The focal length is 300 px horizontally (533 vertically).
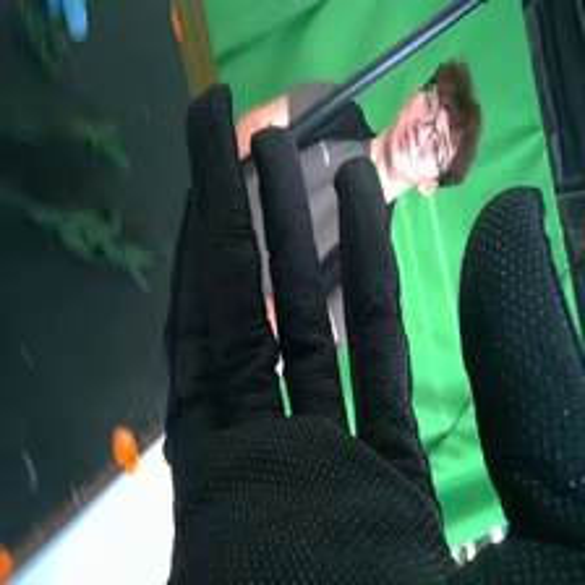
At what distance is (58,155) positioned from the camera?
0.648ft

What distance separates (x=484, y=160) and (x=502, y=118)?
0.404 ft

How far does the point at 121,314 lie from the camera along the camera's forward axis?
0.22 m

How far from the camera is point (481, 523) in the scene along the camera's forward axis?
1.46 m

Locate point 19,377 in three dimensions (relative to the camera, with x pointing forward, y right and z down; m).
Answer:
(0.152, -0.144, 0.025)

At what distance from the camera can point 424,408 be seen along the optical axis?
1440 millimetres

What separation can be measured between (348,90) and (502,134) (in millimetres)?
1147

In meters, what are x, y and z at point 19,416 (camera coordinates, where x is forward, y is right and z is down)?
(0.149, -0.141, 0.036)

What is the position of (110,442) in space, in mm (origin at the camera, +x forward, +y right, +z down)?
(192, -121, 56)

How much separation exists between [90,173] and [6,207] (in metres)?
0.06

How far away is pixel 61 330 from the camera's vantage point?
0.18 metres

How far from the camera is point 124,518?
0.625 feet

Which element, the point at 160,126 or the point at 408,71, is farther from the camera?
the point at 408,71

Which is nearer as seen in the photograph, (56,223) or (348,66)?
(56,223)

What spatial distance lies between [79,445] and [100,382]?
0.03 m

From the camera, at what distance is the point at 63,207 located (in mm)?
194

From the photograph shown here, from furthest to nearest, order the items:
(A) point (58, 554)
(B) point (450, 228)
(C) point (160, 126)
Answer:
(B) point (450, 228), (C) point (160, 126), (A) point (58, 554)

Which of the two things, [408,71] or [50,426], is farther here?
[408,71]

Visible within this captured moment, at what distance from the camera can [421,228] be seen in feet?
4.54

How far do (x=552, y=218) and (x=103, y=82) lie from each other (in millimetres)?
1605

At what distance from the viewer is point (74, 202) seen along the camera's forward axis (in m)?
0.20

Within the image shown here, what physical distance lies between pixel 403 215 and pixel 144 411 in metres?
1.35

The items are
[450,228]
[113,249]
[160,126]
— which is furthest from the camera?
[450,228]
